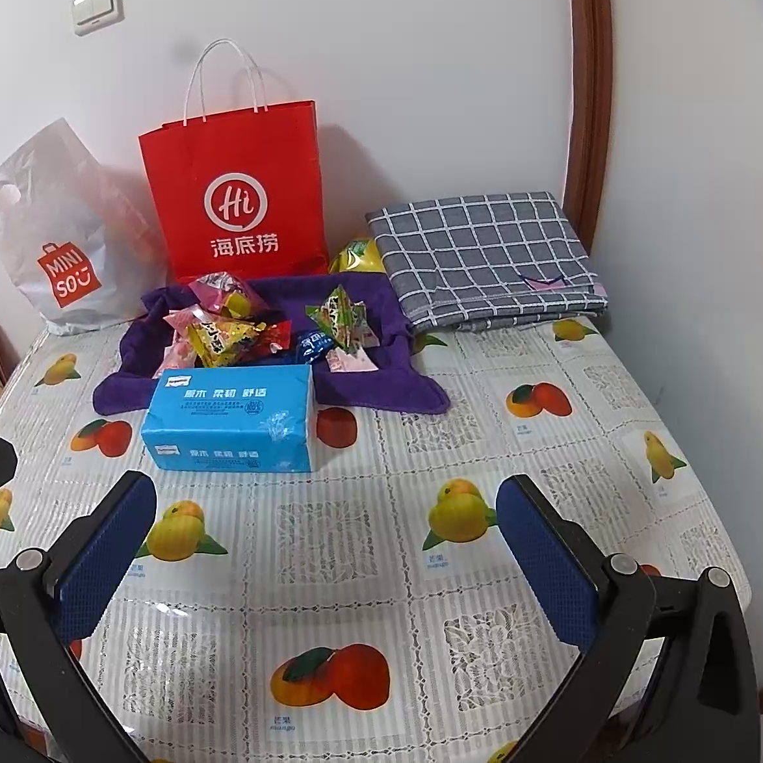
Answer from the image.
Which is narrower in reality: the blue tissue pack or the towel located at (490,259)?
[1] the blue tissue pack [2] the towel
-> 1
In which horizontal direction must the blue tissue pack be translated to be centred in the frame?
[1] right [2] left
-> 1
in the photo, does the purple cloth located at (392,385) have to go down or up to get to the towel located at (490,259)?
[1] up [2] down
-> 1
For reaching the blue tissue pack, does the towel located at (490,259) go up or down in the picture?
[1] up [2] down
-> 2
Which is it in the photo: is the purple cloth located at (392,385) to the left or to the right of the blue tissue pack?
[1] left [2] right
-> 2
